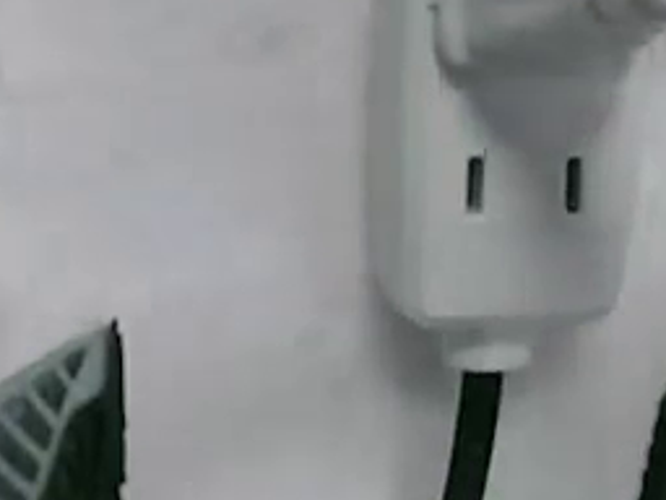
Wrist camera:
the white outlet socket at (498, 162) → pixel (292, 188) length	2.7 centimetres.
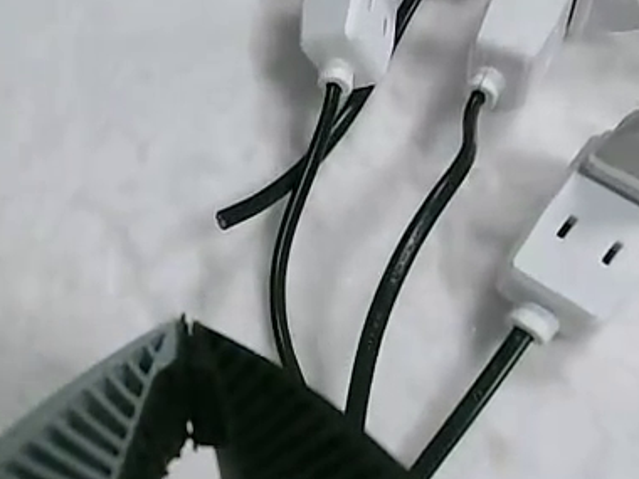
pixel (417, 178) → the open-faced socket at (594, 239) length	4.7 centimetres.
